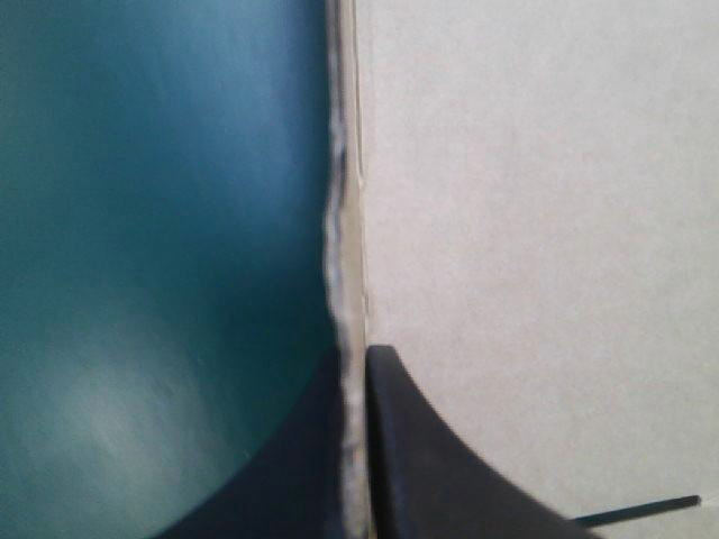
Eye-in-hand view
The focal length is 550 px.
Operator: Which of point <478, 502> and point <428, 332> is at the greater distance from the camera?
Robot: Looks like point <428, 332>.
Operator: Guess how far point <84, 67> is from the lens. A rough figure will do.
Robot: 189mm or so.
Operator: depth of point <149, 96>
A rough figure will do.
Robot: Approximately 192mm.
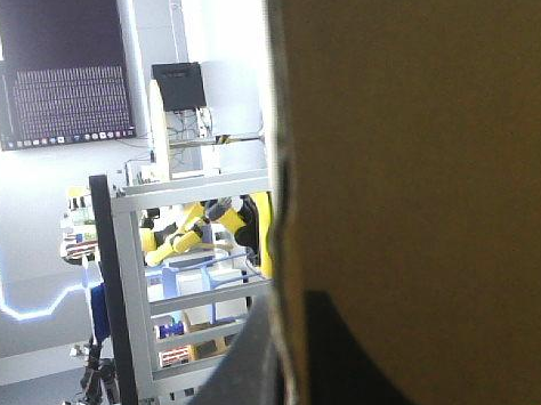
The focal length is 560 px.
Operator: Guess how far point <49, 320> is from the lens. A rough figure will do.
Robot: 5331mm or so.
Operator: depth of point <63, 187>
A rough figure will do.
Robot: Approximately 5283mm.
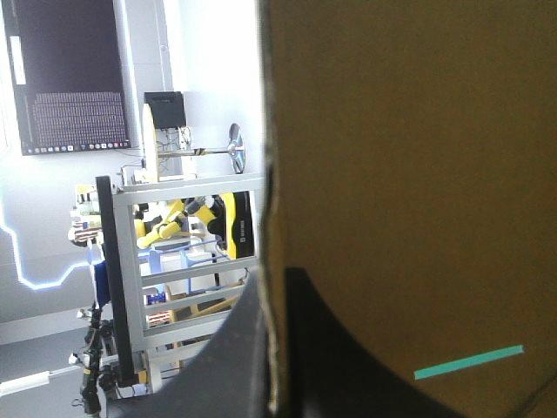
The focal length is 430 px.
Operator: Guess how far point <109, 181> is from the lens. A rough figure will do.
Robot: 1597mm or so.
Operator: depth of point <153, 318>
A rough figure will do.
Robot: Approximately 2887mm.
